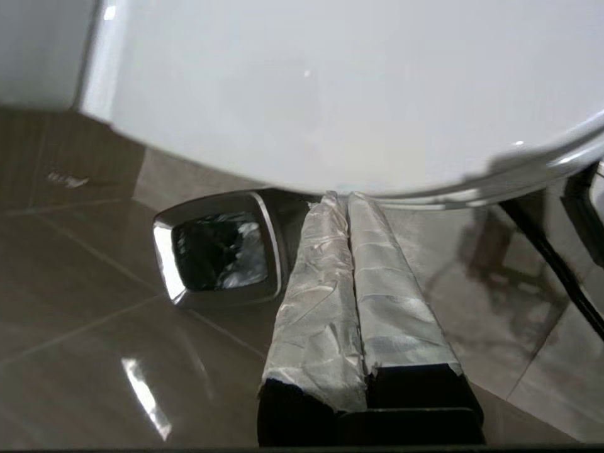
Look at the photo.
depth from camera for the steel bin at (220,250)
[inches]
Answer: 28.9in.
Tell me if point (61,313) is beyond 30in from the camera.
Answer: Nope.
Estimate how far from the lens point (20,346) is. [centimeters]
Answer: 49.0cm.
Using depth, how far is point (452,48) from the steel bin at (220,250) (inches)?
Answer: 20.5in.
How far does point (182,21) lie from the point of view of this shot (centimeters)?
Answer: 42.2cm.
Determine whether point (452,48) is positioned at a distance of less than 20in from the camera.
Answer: Yep.
